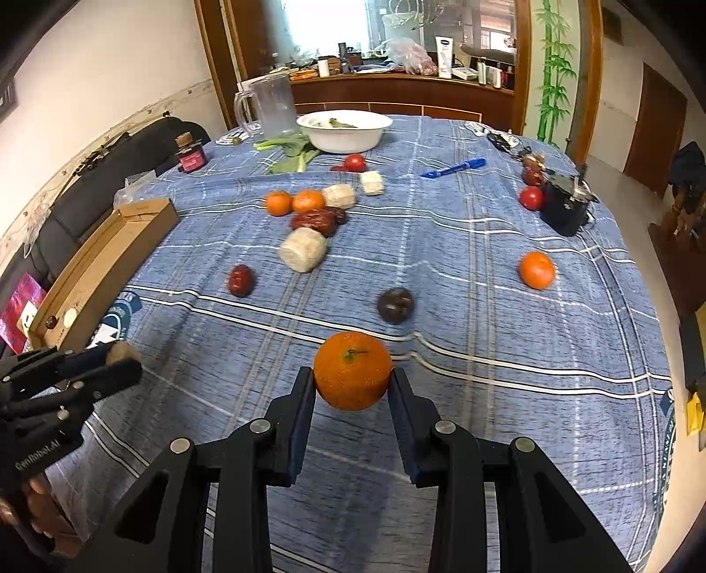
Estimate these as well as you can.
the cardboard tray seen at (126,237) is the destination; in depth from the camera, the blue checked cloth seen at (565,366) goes farther
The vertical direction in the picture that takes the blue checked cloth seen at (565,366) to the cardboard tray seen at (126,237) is up.
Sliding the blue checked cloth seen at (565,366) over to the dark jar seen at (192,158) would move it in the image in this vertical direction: up.
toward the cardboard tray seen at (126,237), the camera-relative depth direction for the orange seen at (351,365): farther
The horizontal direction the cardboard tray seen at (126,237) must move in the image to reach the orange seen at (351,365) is right.
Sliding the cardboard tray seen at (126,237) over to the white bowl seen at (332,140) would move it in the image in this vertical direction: up.
